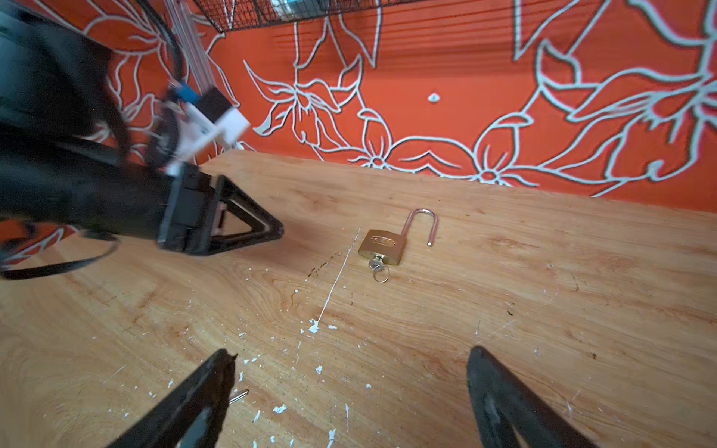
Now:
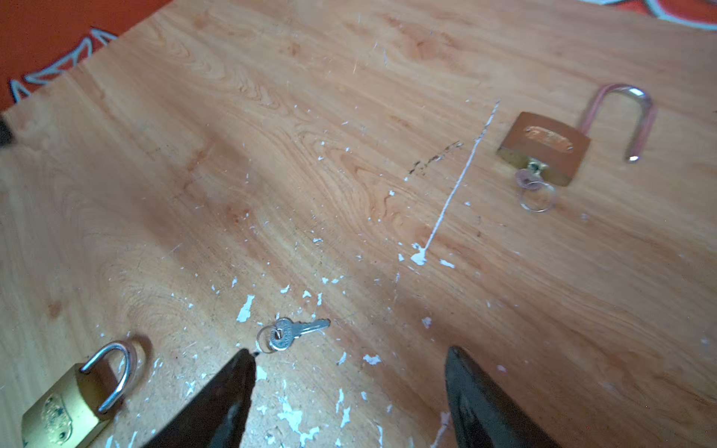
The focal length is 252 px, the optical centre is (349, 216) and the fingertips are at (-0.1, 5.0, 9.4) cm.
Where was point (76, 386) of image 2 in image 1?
out of view
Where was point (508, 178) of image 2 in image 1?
[366, 267]
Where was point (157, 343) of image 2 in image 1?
out of view
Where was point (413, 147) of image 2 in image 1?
[310, 260]
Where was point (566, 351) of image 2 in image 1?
[406, 362]
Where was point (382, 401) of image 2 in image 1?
[286, 438]
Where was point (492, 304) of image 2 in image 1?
[361, 345]
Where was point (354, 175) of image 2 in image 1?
[271, 285]
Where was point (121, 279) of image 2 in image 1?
[58, 412]
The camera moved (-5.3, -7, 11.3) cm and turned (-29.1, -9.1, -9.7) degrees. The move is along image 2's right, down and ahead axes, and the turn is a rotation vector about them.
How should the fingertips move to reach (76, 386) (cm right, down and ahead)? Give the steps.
Match in image 1: out of view, so can't triangulate
Depth by eye ~ 17.4 cm
Right of the camera ~ -18.9 cm
Down from the camera ~ 11.1 cm
From the fingertips = (right, down, depth) - fingertips = (-18.9, 11.1, 17.4) - (-0.1, 5.0, 9.4) = (-18.8, 6.1, 8.0) cm
Between the fingers? no
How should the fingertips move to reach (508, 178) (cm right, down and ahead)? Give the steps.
Match in image 1: (366, 267)
Lens distortion: small
Without the rotation = (366, 267) rotated by (29.1, 9.1, 9.7) degrees = (411, 142)
Disparity in x = 411 - 508 = -97 px
Pixels from centre = 411 - 349 = 62 px
Depth = (focal length * move right - pixels from centre * move ahead) / disparity = (252 * (-5.3) - 62 * 11.3) / (-97) = (-1335.6 - 700.6) / (-97) = -2036.2 / (-97) = 21.0 cm
Right of the camera ~ 13.2 cm
Down from the camera ~ -2.9 cm
From the fingertips = (right, down, depth) - fingertips = (13.2, -2.9, 21.0) - (-0.1, 5.0, 9.4) = (13.3, -7.9, 11.6) cm
Between the fingers? no
